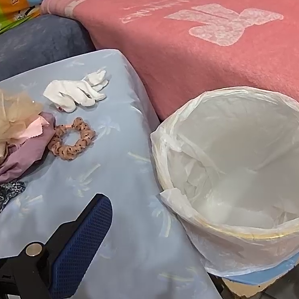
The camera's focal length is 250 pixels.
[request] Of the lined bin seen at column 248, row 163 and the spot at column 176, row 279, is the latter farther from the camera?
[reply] no
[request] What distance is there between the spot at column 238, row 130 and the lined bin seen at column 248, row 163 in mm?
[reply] approximately 84 mm
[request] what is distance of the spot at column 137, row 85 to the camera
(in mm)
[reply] approximately 508 mm
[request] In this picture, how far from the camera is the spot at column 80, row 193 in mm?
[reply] approximately 299 mm
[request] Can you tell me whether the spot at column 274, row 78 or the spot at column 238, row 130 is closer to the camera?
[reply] the spot at column 274, row 78
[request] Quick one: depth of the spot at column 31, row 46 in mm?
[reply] approximately 739 mm
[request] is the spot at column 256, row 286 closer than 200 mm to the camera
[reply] no
